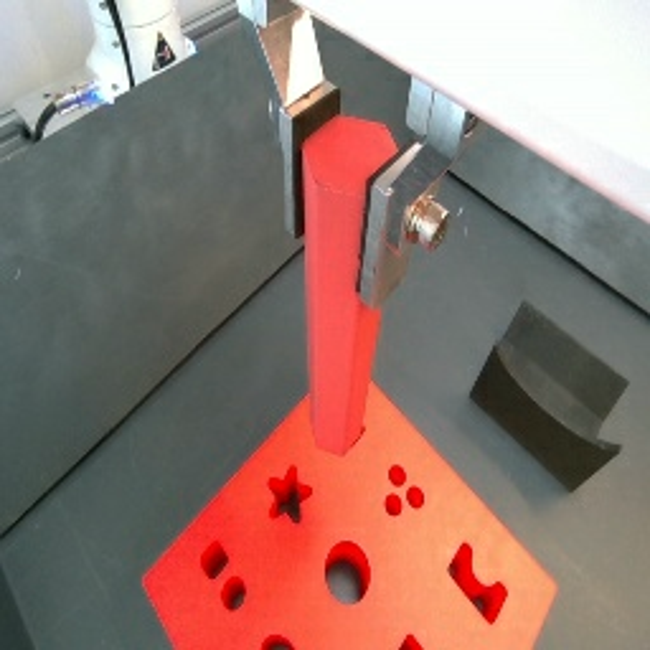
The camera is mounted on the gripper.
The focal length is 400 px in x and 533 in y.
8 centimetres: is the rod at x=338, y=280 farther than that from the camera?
yes
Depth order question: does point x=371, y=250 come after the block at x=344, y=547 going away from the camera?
no
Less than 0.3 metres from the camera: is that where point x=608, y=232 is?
no
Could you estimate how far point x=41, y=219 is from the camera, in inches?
14.2 inches
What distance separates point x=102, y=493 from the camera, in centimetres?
37.8 centimetres
